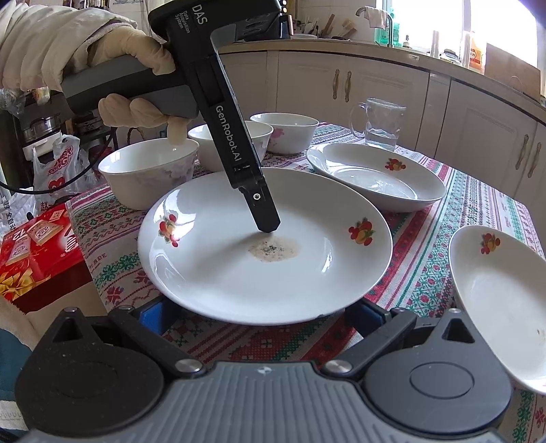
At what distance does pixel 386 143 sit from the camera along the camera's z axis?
1.361 ft

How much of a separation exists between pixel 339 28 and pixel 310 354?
1735mm

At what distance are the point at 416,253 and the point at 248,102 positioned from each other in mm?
1413

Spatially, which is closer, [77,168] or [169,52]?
[169,52]

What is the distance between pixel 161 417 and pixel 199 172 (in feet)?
1.035

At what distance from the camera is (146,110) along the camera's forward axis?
0.157m

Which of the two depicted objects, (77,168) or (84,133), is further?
(84,133)

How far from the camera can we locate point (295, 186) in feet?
0.703

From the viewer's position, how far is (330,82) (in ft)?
3.161

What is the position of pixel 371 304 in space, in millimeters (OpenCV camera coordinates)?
(48, 32, 104)

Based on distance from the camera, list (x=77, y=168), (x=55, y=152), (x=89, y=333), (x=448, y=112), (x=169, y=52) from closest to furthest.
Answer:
1. (x=89, y=333)
2. (x=169, y=52)
3. (x=448, y=112)
4. (x=55, y=152)
5. (x=77, y=168)

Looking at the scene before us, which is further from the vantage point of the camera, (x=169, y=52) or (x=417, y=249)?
(x=417, y=249)

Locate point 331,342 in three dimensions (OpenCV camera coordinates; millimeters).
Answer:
(39, 62, 133)

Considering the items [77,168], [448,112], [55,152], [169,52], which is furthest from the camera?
[77,168]

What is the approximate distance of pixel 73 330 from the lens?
0.069m

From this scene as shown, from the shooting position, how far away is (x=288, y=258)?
0.551 feet

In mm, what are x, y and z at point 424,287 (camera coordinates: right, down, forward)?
(125, 41, 167)

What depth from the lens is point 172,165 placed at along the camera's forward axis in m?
0.212

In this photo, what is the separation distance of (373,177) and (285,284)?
0.835ft

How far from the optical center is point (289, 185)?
21.6 centimetres

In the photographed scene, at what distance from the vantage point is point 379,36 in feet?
3.328

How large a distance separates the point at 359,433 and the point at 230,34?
214 millimetres

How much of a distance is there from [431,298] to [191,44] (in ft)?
0.786
